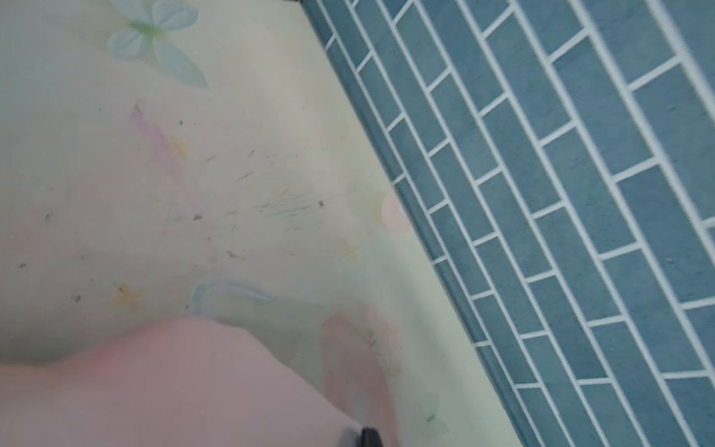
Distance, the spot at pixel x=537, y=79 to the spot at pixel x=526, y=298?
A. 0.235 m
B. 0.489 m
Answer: A.
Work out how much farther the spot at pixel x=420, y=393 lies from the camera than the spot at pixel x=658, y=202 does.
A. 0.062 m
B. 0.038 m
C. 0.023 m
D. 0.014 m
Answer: A.
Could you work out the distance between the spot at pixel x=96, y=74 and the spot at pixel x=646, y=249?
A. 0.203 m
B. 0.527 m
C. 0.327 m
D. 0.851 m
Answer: B.
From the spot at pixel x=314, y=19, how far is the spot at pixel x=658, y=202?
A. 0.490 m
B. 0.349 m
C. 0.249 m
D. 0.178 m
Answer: A.
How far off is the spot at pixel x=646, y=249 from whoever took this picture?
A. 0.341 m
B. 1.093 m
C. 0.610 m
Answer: A.
